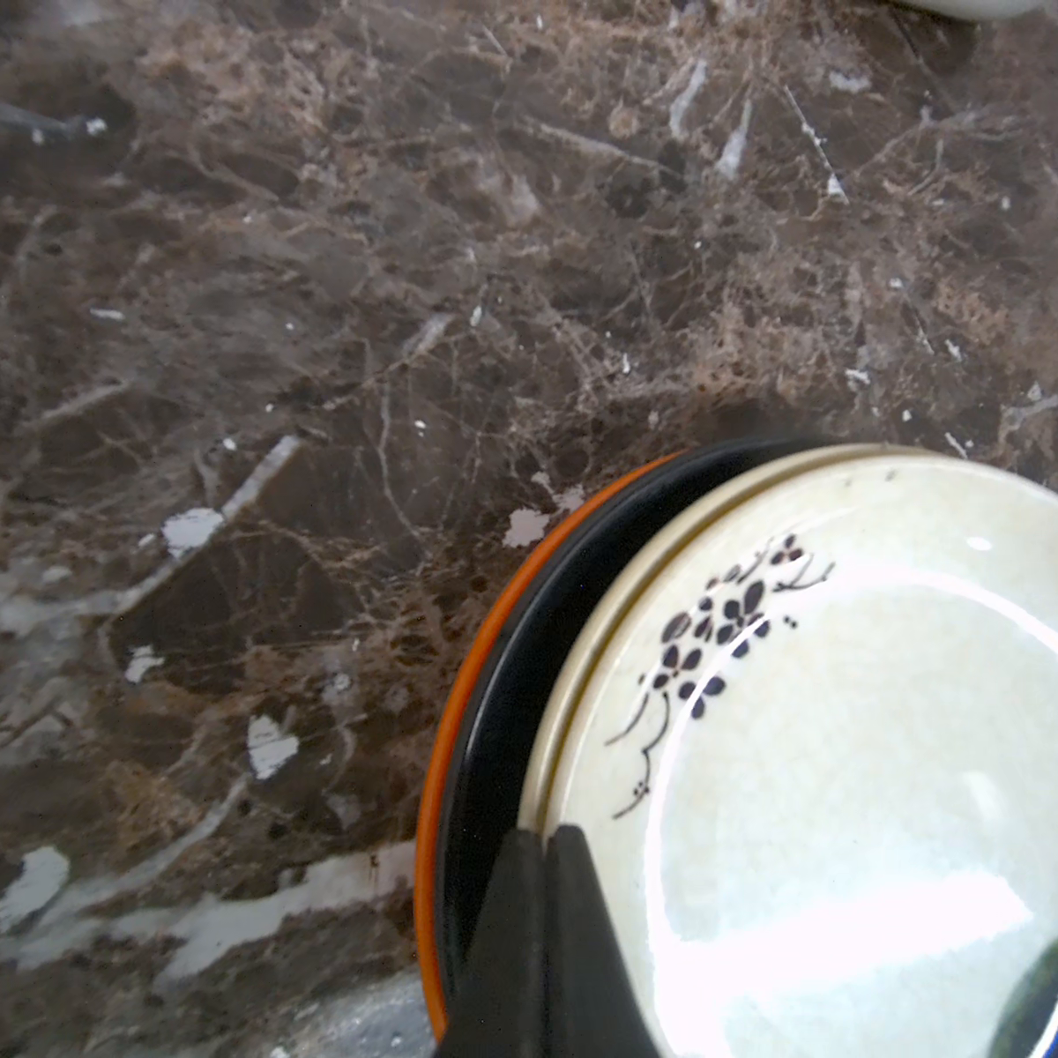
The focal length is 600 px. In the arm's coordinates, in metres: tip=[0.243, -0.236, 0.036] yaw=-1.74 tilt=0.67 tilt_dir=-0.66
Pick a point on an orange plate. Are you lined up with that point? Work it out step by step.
Orange plate: pixel (433, 805)
Going straight down, the gripper lands at: (482, 810)
Gap right in the image ≈ -0.014 m
Gap up in the image ≈ 0.008 m
Image right, in the arm's axes = (cos(yaw), sin(yaw)) = (cos(-1.74), sin(-1.74)) = (-0.168, -0.986)
Image up, in the arm's axes = (-sin(yaw), cos(yaw)) = (0.986, -0.168)
Move = gap right * image right + gap up * image up = -0.014 * (-0.168, -0.986) + 0.008 * (0.986, -0.168) = (0.010, 0.012) m
New position = tip + move = (0.243, -0.236) + (0.010, 0.012) = (0.253, -0.224) m
Length of the move = sqrt(0.010^2 + 0.012^2) = 0.016 m
Lined up (within 0.02 m)? 0.016 < 0.02, so yes
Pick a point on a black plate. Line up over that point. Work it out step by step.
Black plate: pixel (505, 697)
Going straight down, the gripper lands at: (482, 810)
Gap right in the image ≈ -0.003 m
Gap up in the image ≈ 0.024 m
Image right, in the arm's axes = (cos(yaw), sin(yaw)) = (cos(-1.74), sin(-1.74)) = (-0.168, -0.986)
Image up, in the arm's axes = (-sin(yaw), cos(yaw)) = (0.986, -0.168)
Move = gap right * image right + gap up * image up = -0.003 * (-0.168, -0.986) + 0.024 * (0.986, -0.168) = (0.024, -0.001) m
New position = tip + move = (0.243, -0.236) + (0.024, -0.001) = (0.267, -0.237) m
Length of the move = sqrt(0.024^2 + (-0.001)^2) = 0.024 m
Lined up to begin with (within 0.02 m)? 0.024 >= 0.02, so no
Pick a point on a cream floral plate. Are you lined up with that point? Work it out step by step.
Cream floral plate: pixel (891, 733)
Going straight down, the gripper lands at: (482, 810)
Gap right in the image ≈ 0.085 m
Gap up in the image ≈ 0.013 m
Image right, in the arm's axes = (cos(yaw), sin(yaw)) = (cos(-1.74), sin(-1.74)) = (-0.168, -0.986)
Image up, in the arm's axes = (-sin(yaw), cos(yaw)) = (0.986, -0.168)
Move = gap right * image right + gap up * image up = 0.085 * (-0.168, -0.986) + 0.013 * (0.986, -0.168) = (-0.001, -0.086) m
New position = tip + move = (0.243, -0.236) + (-0.001, -0.086) = (0.242, -0.322) m
Length of the move = sqrt((-0.001)^2 + (-0.086)^2) = 0.086 m
Lined up (within 0.02 m)? 0.086 >= 0.02, so no
